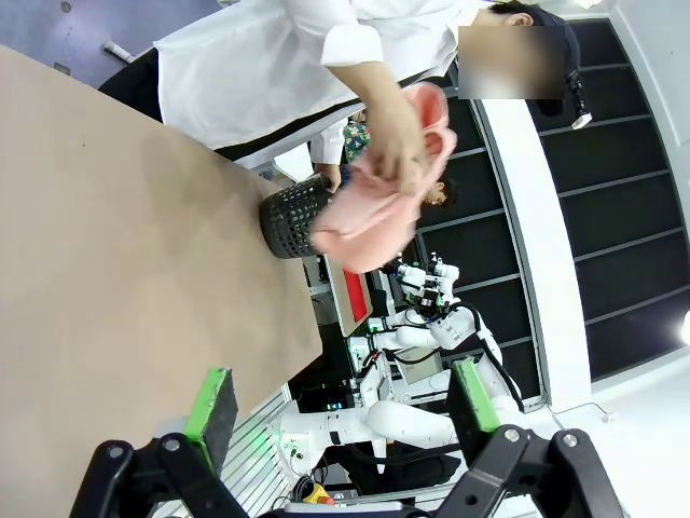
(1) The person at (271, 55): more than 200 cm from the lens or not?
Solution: no
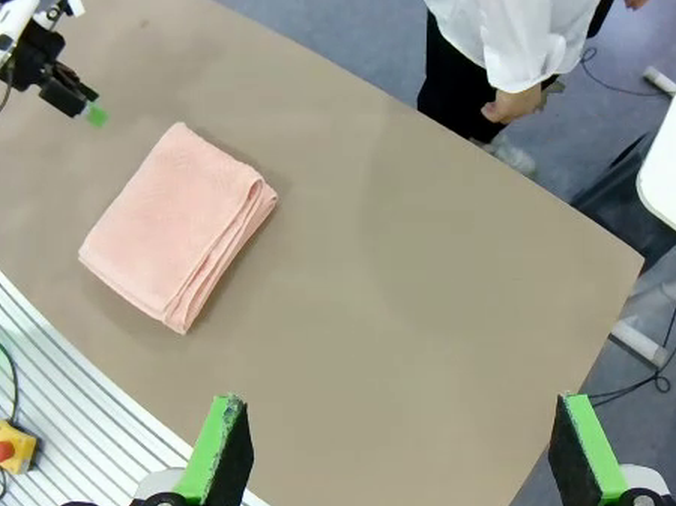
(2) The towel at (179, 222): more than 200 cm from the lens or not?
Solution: no
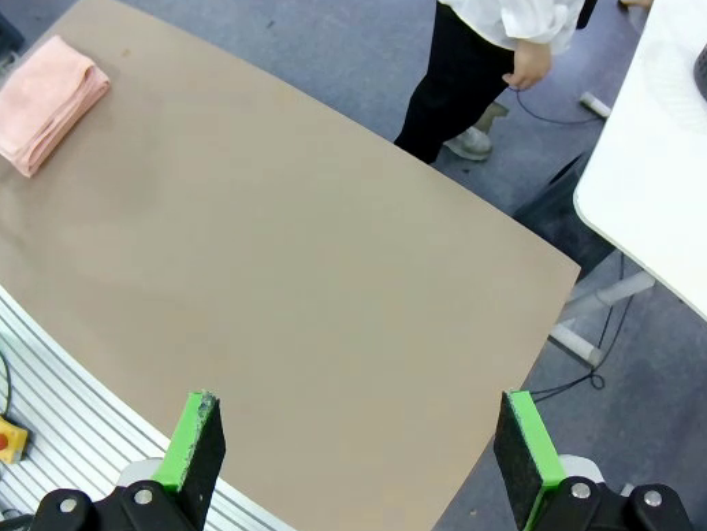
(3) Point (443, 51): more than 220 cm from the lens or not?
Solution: no
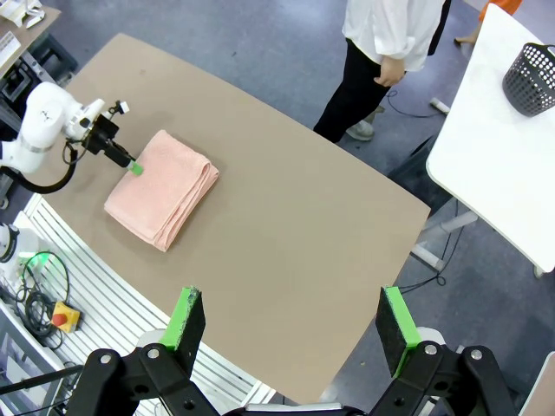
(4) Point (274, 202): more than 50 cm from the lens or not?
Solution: yes
